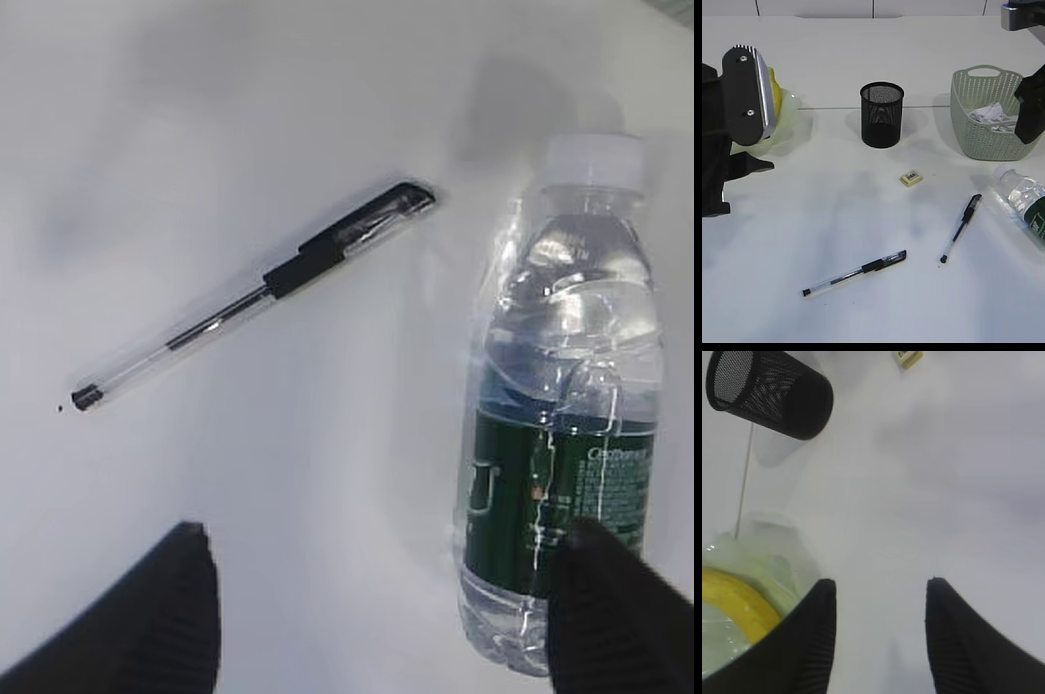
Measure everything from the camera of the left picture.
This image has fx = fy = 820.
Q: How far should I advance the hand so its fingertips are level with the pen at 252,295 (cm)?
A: Approximately 18.7 cm
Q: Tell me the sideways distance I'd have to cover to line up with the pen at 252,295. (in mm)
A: Left by 44 mm
